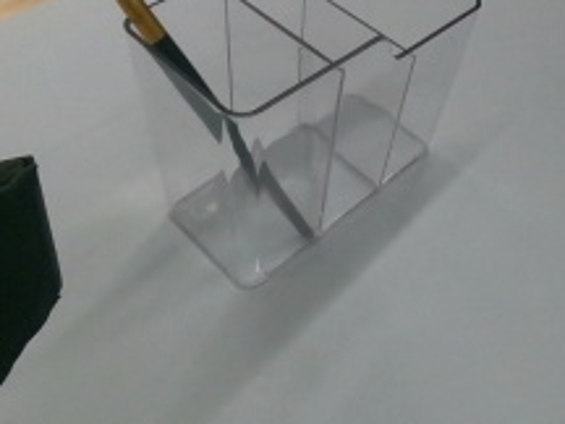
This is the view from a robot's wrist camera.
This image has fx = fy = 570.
Find the real distance, not the image one, between point (330,333) and point (529,365).
Answer: 3.2 in
Find the real distance, not the image one, between point (372,412) and point (181,129).
Answer: 4.9 in
Find the real distance, not the image one, between point (325,108) and point (513,61).
Answer: 8.1 in
How much more depth does point (513,61) have than point (325,108)?
Answer: 6.0 in
From this vantage point, how far off is point (330,333)?
Answer: 9.1 in
